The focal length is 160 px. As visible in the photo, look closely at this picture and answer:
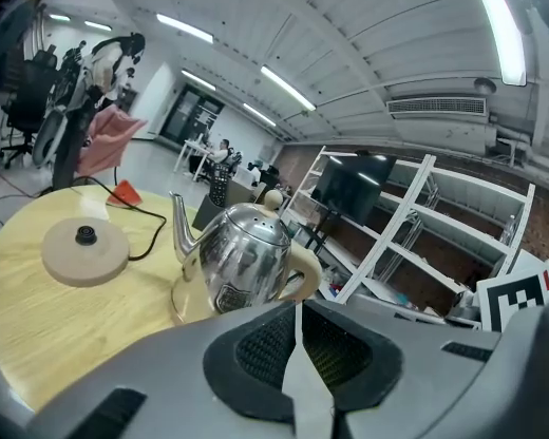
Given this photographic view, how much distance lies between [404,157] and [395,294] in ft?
6.79

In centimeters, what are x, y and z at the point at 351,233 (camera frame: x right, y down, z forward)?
(121.1, 22.9, 234.2)

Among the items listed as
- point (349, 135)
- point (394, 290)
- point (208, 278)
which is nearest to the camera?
point (208, 278)

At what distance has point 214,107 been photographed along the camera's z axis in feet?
15.63

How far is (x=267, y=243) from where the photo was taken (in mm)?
194

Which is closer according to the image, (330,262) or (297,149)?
(330,262)

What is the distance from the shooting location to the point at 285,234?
0.22 meters

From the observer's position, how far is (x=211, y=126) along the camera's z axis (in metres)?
4.91

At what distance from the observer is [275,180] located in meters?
2.91

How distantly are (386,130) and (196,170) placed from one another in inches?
158.66

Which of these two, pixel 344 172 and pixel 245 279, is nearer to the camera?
pixel 245 279

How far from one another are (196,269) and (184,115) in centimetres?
646.7

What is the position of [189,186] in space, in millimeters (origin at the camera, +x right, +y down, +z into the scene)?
(-1710, -660, 3048)

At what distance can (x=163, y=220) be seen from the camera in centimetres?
38.9

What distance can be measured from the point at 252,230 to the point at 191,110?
6.46 m

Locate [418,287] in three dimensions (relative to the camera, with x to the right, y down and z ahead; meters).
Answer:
(1.572, 0.772, 1.262)

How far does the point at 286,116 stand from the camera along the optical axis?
457.5 cm

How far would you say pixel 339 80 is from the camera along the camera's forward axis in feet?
6.48

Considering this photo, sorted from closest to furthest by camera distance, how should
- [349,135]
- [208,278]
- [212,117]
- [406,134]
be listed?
1. [208,278]
2. [406,134]
3. [349,135]
4. [212,117]

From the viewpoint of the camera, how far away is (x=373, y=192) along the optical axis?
49.46 inches

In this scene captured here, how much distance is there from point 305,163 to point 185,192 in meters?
3.35

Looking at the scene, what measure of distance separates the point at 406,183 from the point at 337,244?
1338 mm

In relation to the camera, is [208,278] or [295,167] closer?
[208,278]
